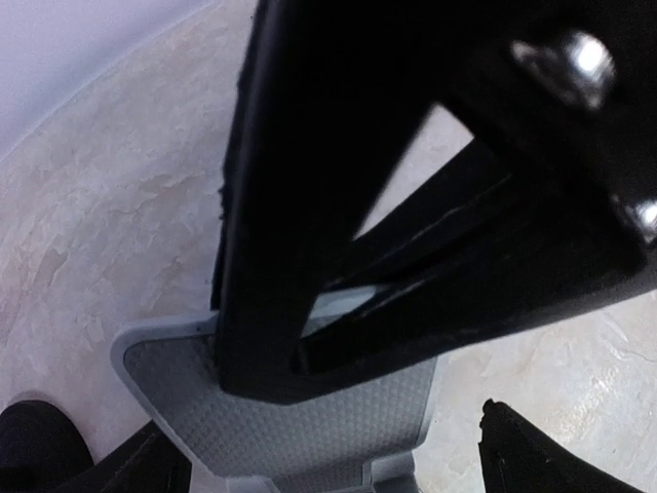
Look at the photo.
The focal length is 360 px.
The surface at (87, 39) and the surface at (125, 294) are 30.7 cm apart.
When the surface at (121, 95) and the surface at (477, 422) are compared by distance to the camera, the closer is the surface at (477, 422).
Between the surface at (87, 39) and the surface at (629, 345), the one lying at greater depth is the surface at (87, 39).
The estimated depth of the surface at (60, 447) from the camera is 16.4 cm.
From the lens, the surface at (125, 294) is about 21.2 cm away.
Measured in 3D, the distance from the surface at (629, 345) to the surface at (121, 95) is 46.3 cm.
